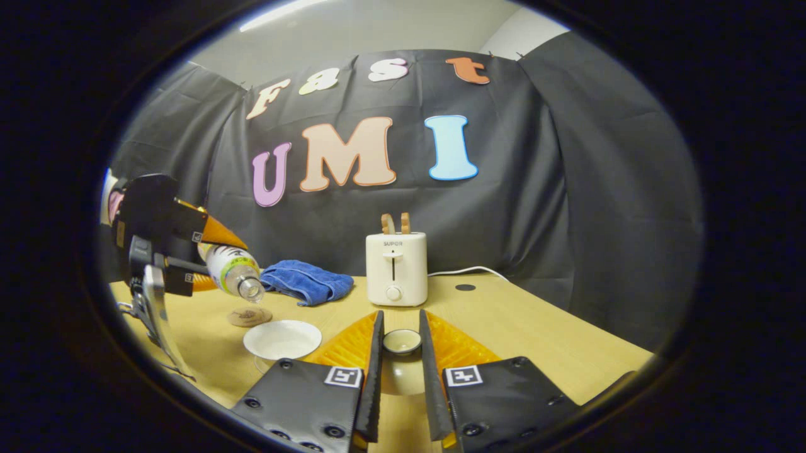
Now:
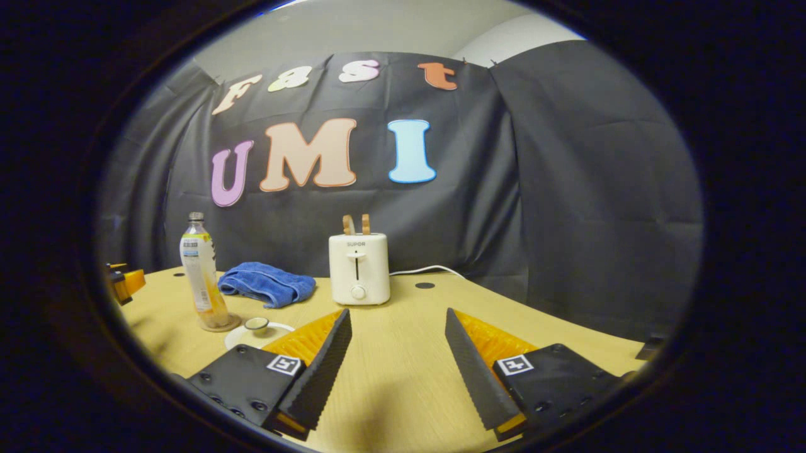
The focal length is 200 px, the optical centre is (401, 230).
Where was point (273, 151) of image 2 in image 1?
[311, 152]
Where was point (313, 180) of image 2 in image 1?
[353, 179]
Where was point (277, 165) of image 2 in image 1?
[316, 165]
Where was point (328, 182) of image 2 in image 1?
[368, 180]
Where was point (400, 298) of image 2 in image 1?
[438, 300]
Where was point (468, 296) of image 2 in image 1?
[508, 299]
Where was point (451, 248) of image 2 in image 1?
[495, 248]
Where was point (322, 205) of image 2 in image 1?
[363, 204]
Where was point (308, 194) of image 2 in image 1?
[348, 193]
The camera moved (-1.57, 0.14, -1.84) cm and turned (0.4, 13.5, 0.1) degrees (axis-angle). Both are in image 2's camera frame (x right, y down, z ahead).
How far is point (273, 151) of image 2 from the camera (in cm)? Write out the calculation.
Match in image 1: (311, 152)
Lens distortion: too large to triangulate
Estimated depth ≈ 62.7 cm
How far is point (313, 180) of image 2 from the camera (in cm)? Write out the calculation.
Match in image 1: (353, 179)
Lens distortion: too large to triangulate
Estimated depth ≈ 67.4 cm
